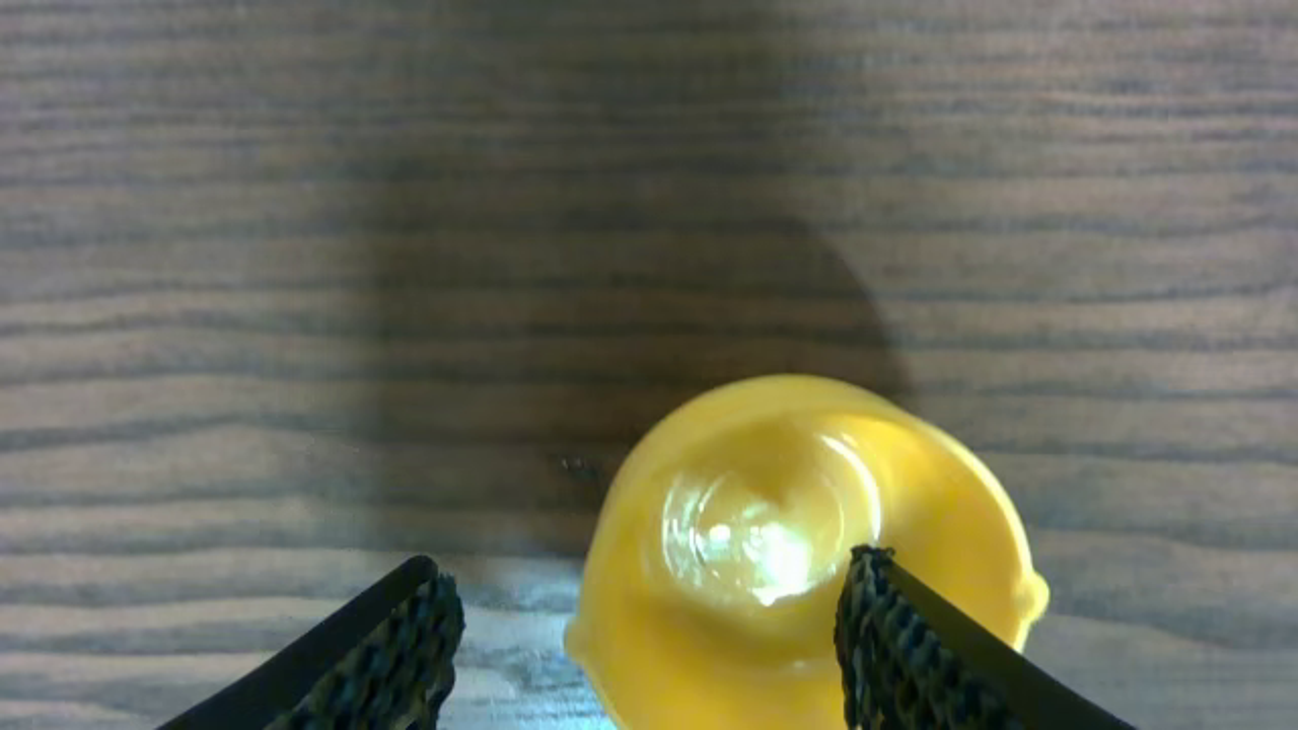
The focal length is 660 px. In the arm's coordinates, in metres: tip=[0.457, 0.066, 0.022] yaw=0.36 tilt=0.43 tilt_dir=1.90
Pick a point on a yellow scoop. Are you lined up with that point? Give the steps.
Yellow scoop: at (785, 473)
Going straight down, the gripper lands at: (648, 566)
Error right in the picture ≈ 0.023 m
Error up in the picture ≈ 0.015 m
Picture right, in the arm's axes = (cos(yaw), sin(yaw)) = (cos(0.36), sin(0.36)) = (0.936, 0.352)
Picture up, in the arm's axes = (-sin(yaw), cos(yaw)) = (-0.352, 0.936)
Move = error right × picture right + error up × picture up = 0.023 × (0.936, 0.352) + 0.015 × (-0.352, 0.936) = (0.016, 0.022) m
Target = tip + move = (0.457, 0.066) + (0.016, 0.022) = (0.473, 0.088) m
Distance to move = √(0.016² + 0.022²) = 0.027 m
Lined up (within 0.02 m)? 0.027 ≥ 0.02, so no
